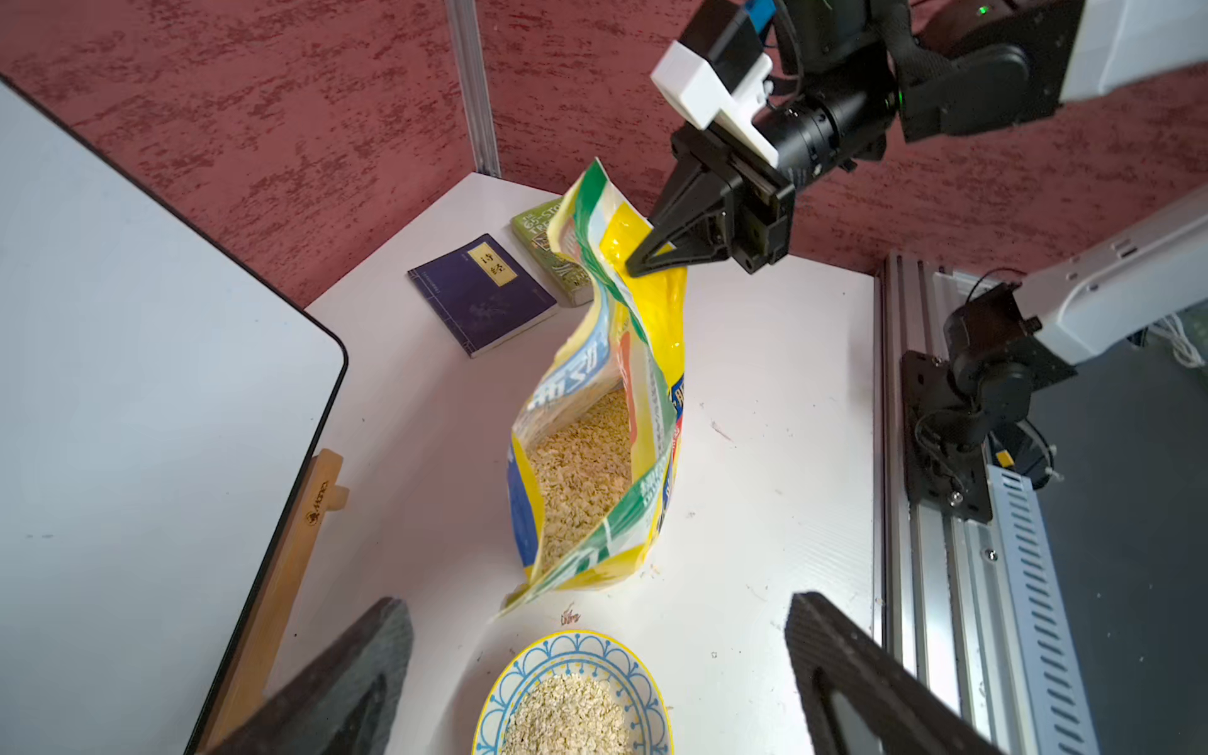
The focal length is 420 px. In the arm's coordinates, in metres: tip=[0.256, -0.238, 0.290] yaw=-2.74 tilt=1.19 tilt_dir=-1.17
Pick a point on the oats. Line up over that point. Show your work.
Oats: pixel (570, 714)
Where the gripper would land: (596, 716)
Gap right in the picture ≈ -0.017 m
Gap up in the picture ≈ 0.001 m
Picture right, in the arm's axes = (cos(yaw), sin(yaw)) = (cos(-2.74), sin(-2.74)) = (-0.920, -0.391)
Picture up, in the arm's axes = (-sin(yaw), cos(yaw)) = (0.391, -0.920)
Move = gap right · picture right + gap up · picture up = -0.017 · (-0.920, -0.391) + 0.001 · (0.391, -0.920) = (0.016, 0.006) m
Goal = tip + move = (0.256, -0.238) + (0.016, 0.006) = (0.272, -0.232) m
Length of the move = √(0.016² + 0.006²) = 0.017 m
Lined up already (within 0.02 m)? 0.017 < 0.02, so yes
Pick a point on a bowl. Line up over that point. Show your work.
Bowl: pixel (522, 665)
Where the gripper would land: (596, 716)
Gap right in the picture ≈ -0.050 m
Gap up in the picture ≈ 0.025 m
Picture right, in the arm's axes = (cos(yaw), sin(yaw)) = (cos(-2.74), sin(-2.74)) = (-0.920, -0.391)
Picture up, in the arm's axes = (-sin(yaw), cos(yaw)) = (0.391, -0.920)
Move = gap right · picture right + gap up · picture up = -0.050 · (-0.920, -0.391) + 0.025 · (0.391, -0.920) = (0.056, -0.003) m
Goal = tip + move = (0.256, -0.238) + (0.056, -0.003) = (0.312, -0.241) m
Length of the move = √(0.056² + (-0.003)²) = 0.056 m
Lined up already (within 0.02 m)? 0.056 ≥ 0.02, so no
